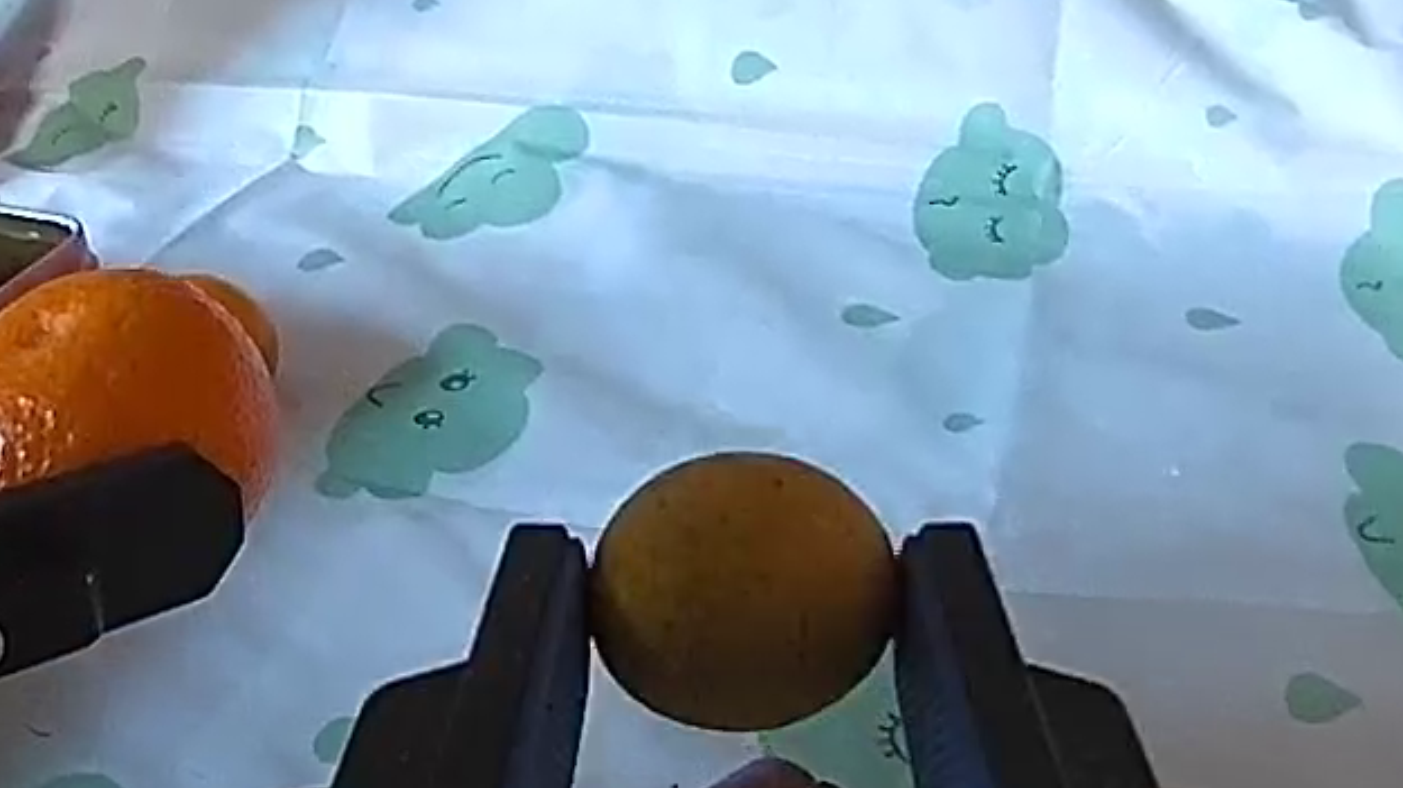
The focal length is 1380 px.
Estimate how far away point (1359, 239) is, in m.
0.35
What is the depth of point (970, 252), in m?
0.36
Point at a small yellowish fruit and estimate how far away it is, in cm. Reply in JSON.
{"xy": [744, 587], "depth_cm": 11.2}
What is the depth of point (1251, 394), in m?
0.30
